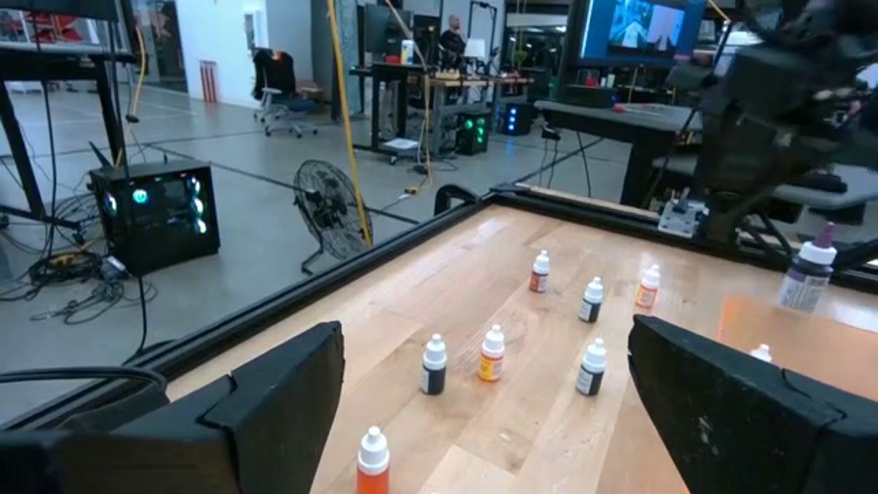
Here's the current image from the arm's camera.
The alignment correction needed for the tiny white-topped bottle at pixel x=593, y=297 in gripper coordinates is 14.4 cm right and 14.5 cm down.
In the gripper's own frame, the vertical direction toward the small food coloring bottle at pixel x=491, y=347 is down.
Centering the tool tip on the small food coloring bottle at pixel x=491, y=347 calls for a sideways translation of 2.9 cm right.
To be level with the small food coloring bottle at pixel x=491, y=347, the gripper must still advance 21.6 cm.
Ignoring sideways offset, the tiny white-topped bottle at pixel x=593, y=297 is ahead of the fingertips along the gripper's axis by 31.9 cm.
